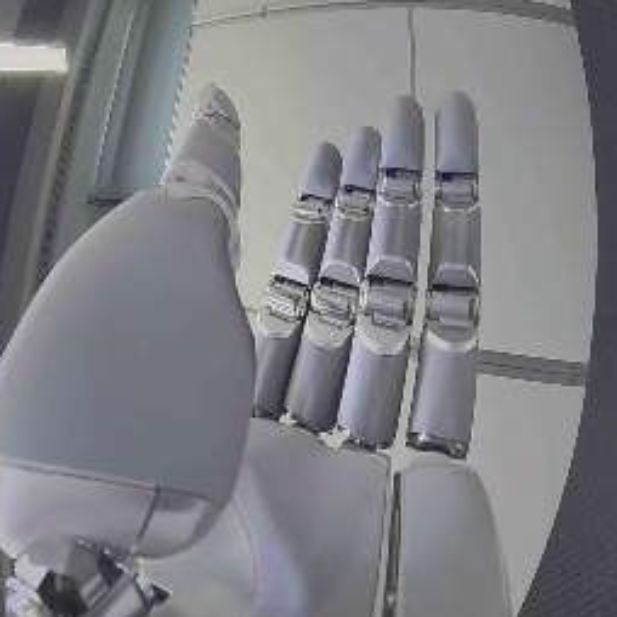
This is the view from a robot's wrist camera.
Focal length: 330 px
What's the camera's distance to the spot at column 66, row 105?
Looks like 1242mm.
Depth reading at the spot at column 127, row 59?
Roughly 1446mm.
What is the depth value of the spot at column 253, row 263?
That's 1099mm.
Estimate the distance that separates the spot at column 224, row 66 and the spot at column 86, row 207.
Approximately 1012mm.
